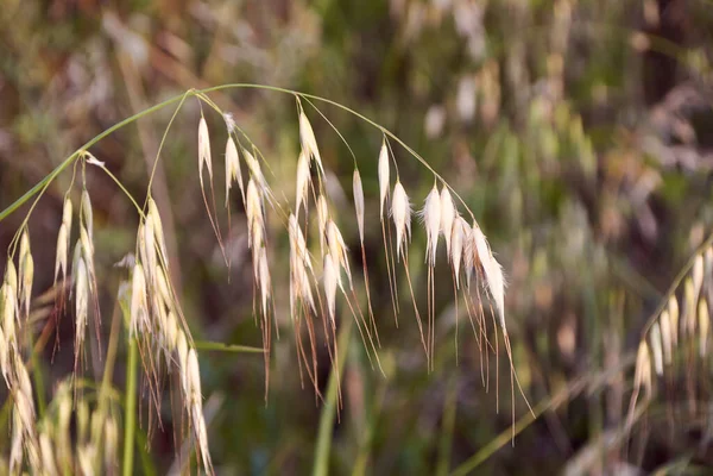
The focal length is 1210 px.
The dry seed pod at (x=491, y=273) is at a depth of 0.262 m.
Comparing point (x=707, y=290) with point (x=8, y=345), the object at greater depth is point (x=707, y=290).
The camera sees point (x=156, y=270) at a depth of 0.259 m.
Point (x=149, y=254) is at a depth of 0.257 m.
The dry seed pod at (x=491, y=273) and point (x=707, y=290) are 0.092 m apart.
The 3D distance between point (x=156, y=270) and point (x=149, y=254) comes to 0.004 m.
